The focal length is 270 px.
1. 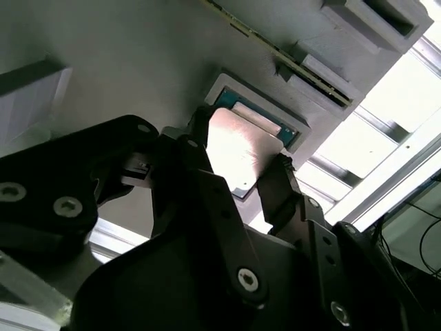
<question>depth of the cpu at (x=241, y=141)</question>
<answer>5.6 inches</answer>
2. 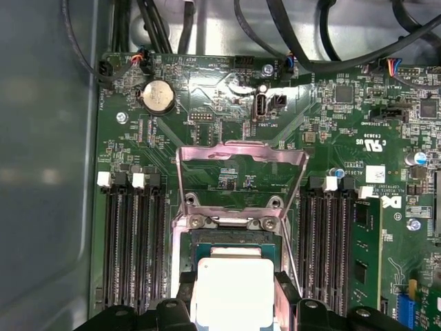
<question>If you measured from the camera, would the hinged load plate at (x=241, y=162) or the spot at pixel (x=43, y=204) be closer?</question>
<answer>the spot at pixel (x=43, y=204)</answer>
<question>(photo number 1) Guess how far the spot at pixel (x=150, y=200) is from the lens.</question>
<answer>7.4 inches</answer>
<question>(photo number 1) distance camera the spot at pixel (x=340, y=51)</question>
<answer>5.3 inches</answer>
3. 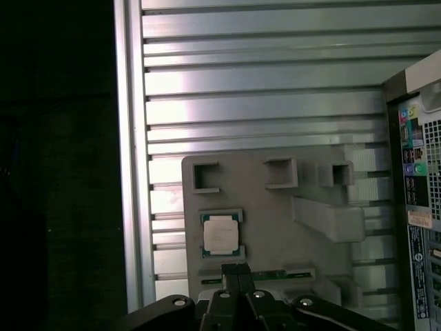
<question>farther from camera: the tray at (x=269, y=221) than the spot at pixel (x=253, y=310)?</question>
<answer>yes</answer>
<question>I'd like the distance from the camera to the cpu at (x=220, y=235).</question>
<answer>13.5 inches</answer>
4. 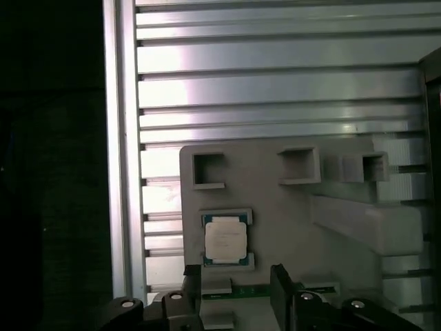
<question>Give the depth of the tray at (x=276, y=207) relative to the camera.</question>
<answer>11.9 inches</answer>
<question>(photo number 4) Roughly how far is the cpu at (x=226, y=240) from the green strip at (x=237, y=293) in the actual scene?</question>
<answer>2.2 inches</answer>
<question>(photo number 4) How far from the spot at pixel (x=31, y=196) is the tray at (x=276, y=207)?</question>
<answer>46.7 inches</answer>
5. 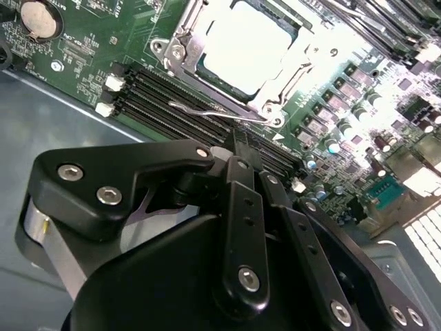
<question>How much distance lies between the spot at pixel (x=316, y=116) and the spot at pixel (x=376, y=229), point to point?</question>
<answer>4.1 inches</answer>
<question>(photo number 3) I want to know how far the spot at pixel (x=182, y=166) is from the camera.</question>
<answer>14.2 inches</answer>
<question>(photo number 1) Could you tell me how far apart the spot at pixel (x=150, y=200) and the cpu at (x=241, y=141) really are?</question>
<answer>3.3 inches</answer>
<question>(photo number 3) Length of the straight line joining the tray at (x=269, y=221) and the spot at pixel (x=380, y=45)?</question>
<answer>11.4 inches</answer>
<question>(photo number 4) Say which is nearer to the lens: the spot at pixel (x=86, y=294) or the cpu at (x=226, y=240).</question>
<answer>the cpu at (x=226, y=240)</answer>
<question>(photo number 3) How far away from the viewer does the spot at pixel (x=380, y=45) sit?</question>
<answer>14.8 inches</answer>
